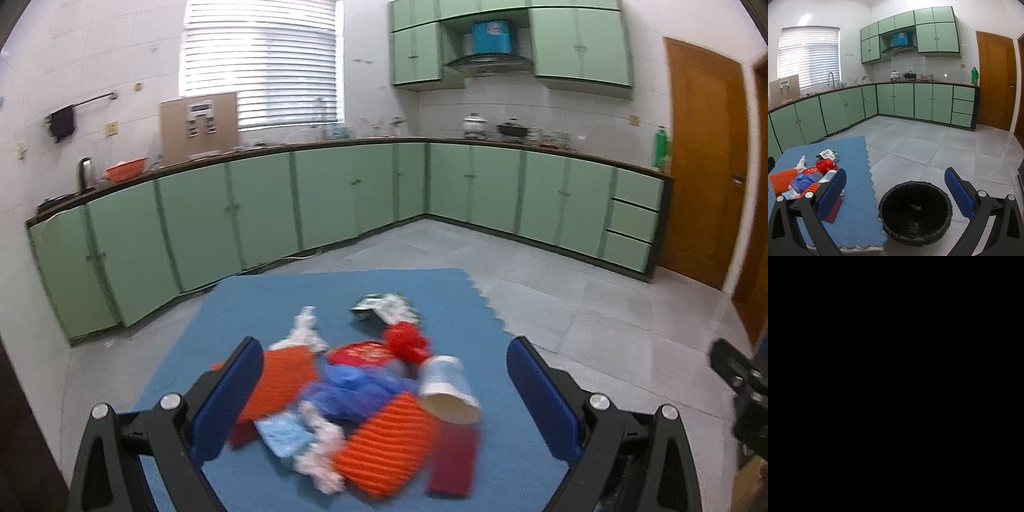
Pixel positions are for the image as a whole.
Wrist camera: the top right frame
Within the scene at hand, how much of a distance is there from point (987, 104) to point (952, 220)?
2.35 meters

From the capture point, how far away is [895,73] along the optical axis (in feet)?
8.41

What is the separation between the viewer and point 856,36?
239.7 cm

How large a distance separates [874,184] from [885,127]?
1.33 meters

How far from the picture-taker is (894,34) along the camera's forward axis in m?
2.21

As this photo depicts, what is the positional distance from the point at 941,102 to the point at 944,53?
967mm

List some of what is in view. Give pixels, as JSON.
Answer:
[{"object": "black-lined bin", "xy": [915, 222]}]

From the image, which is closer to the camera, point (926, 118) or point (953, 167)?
point (953, 167)

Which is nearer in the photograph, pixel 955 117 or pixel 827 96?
pixel 827 96

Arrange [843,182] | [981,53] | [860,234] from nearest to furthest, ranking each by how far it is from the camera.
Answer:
[843,182] → [860,234] → [981,53]

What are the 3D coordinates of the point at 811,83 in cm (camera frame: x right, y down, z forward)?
(-165.3, -89.2, 185.1)

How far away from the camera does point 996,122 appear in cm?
194.5

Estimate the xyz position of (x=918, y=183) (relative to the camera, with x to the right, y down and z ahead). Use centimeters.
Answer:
(12.3, 29.4, 59.0)

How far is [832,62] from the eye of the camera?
2119mm

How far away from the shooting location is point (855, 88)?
2.20 m

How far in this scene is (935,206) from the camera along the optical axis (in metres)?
0.52

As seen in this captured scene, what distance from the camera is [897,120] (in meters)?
2.56

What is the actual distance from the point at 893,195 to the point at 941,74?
252.4cm
